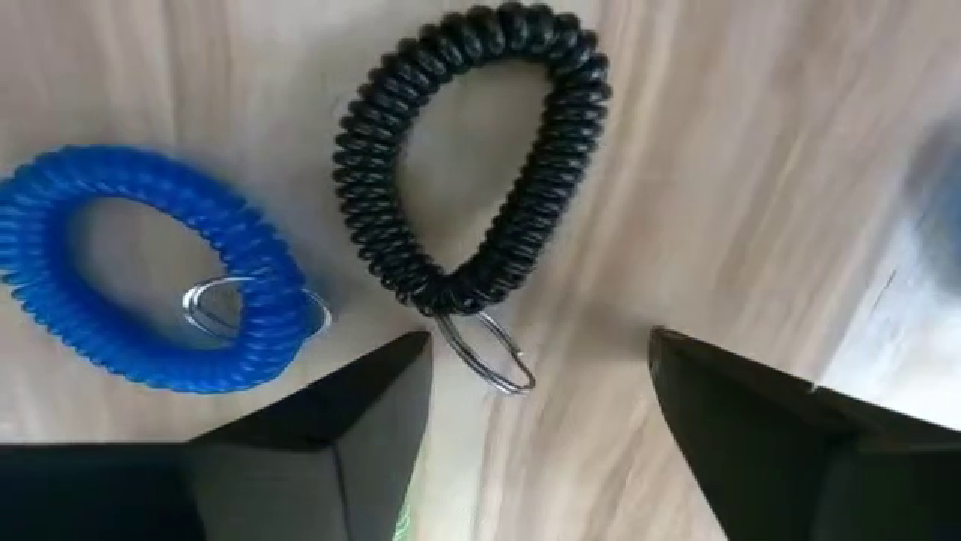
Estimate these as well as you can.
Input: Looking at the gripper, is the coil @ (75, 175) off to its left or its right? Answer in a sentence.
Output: To line up with the coil @ (75, 175), the gripper must shift left.
